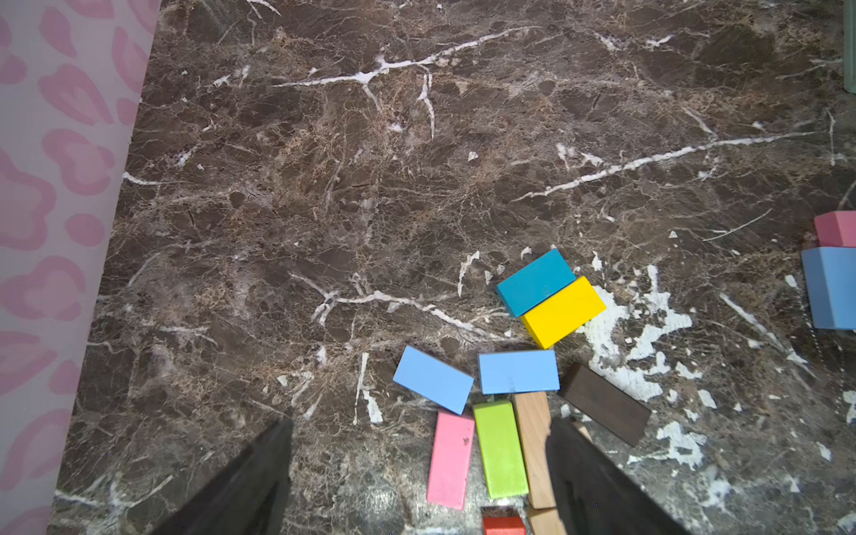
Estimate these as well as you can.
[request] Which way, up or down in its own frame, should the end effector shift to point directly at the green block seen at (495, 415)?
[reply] down
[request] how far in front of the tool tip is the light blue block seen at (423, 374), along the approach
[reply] 118 millimetres
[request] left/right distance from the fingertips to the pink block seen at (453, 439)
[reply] 27 millimetres to the right
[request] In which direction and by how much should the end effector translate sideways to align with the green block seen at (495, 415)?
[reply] 59 millimetres to the right
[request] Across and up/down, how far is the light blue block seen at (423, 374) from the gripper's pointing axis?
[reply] 4 millimetres to the right, then 95 millimetres down
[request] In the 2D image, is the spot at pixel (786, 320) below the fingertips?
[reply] no
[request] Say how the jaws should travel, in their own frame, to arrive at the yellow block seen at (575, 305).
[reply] 128 millimetres to the right, then 50 millimetres down, then 143 millimetres forward
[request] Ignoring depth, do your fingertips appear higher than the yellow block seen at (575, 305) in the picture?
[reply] no
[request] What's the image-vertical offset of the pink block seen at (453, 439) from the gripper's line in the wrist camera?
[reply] 129 millimetres down
